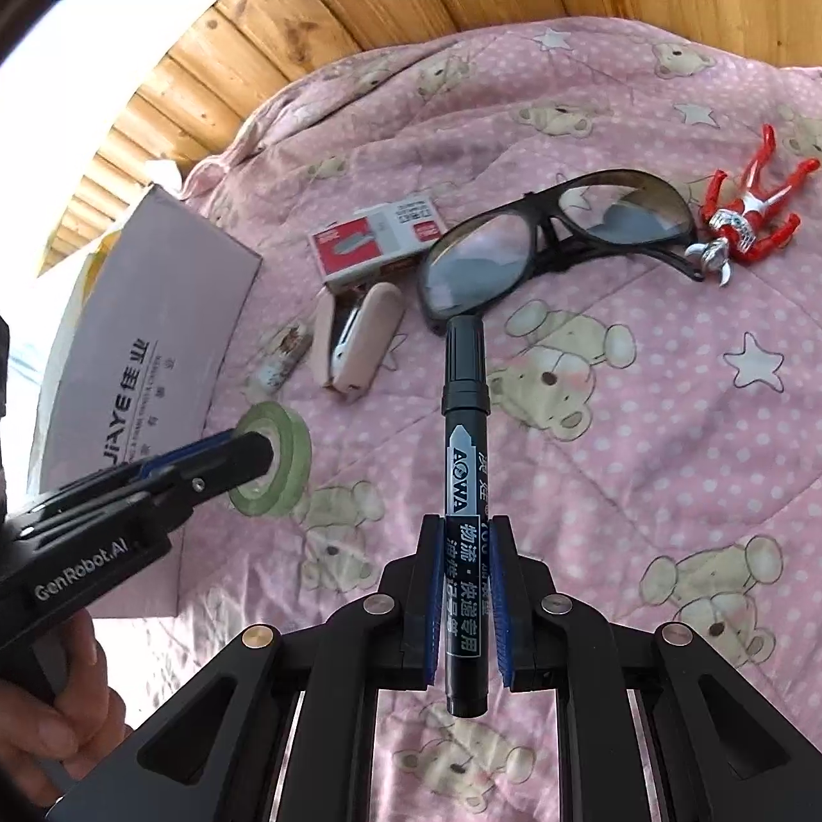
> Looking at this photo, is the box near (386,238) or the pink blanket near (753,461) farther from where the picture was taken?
box
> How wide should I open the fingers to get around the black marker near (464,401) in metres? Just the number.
0.012
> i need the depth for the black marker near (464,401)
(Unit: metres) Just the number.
0.125
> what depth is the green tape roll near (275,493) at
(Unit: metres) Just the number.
0.140
